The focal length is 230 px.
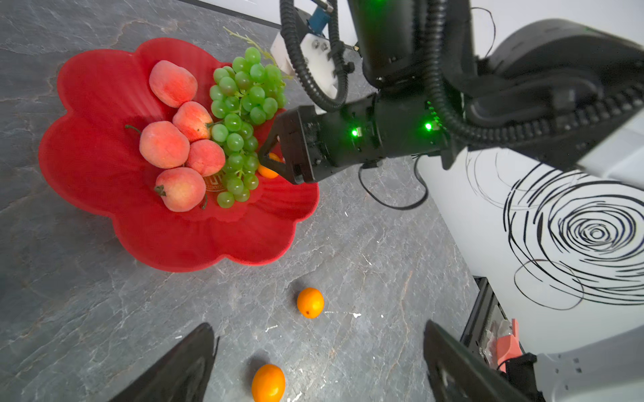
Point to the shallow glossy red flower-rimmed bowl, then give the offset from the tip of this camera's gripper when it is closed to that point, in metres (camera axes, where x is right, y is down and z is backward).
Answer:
(104, 104), offset (-0.203, -0.138, -0.117)

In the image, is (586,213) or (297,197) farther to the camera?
(586,213)

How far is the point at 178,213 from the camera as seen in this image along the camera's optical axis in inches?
9.46

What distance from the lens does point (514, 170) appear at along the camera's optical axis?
0.532m

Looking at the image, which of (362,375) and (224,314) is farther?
(362,375)

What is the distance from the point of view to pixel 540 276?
1.802 ft

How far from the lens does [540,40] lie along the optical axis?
116 millimetres

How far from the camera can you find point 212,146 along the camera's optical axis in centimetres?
24.6

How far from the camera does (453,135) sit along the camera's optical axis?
0.464ft

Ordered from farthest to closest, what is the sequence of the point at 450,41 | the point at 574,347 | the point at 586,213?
the point at 574,347
the point at 586,213
the point at 450,41

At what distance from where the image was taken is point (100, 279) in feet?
0.627

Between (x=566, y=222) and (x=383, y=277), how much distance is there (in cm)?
45.0

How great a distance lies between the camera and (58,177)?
0.531ft

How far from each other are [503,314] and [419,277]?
1.218 ft

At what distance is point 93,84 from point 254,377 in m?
0.296

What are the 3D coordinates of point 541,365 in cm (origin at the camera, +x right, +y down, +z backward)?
(31.5, 21.5, -31.8)

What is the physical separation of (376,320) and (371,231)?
139mm

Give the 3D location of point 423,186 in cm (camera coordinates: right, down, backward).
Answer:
(27.9, -4.2, -60.6)
